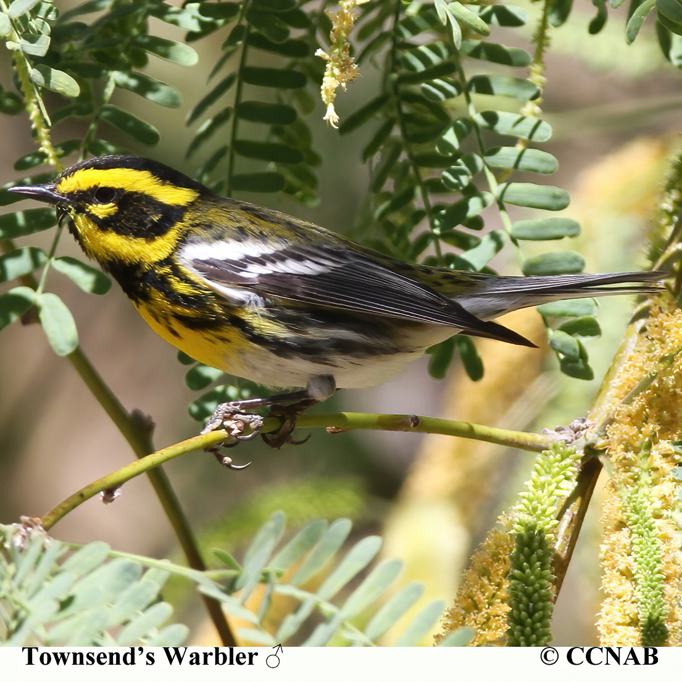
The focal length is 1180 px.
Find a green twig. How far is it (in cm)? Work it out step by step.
Position in the image: (305, 421)
Edge pixels: (42, 520), (550, 439)
Apparent size = √((550 − 42)² + (520 − 439)²) = 514 px
Actual size ≈ 8.3 cm
Distance from the camera = focal length × actual size ÷ apparent size = 1180 × 8.3 ÷ 514 = 19.1 cm
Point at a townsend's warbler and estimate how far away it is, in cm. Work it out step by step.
Position in the image: (279, 284)
Edge pixels: (16, 189), (656, 289)
Apparent size = √((656 − 16)² + (289 − 189)²) = 648 px
Actual size ≈ 12.5 cm
Distance from the camera = focal length × actual size ÷ apparent size = 1180 × 12.5 ÷ 648 = 22.8 cm
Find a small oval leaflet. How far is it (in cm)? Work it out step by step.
Position in the image: (534, 195)
Edge pixels: (499, 191), (570, 200)
Apparent size = √((570 − 499)² + (200 − 191)²) = 72 px
Actual size ≈ 1.3 cm
Distance from the camera = focal length × actual size ÷ apparent size = 1180 × 1.3 ÷ 72 = 21.3 cm
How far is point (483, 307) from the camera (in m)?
0.231
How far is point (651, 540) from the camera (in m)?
0.176
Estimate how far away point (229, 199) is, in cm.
23.4
